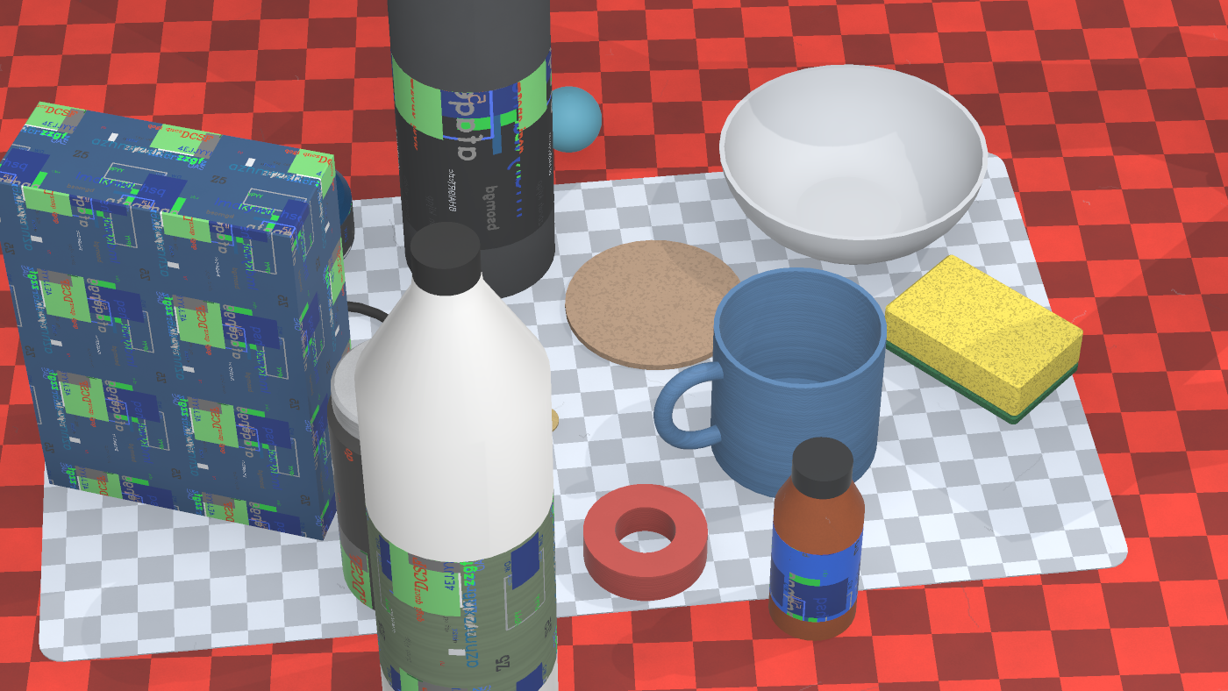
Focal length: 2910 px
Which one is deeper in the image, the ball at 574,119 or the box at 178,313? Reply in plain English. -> It would be the ball.
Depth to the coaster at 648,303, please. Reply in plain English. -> Around 166 cm.
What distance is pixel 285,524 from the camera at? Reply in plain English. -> 154 cm or so.
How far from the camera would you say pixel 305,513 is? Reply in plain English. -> The depth is 153 cm.
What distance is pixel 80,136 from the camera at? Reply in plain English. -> About 144 cm.
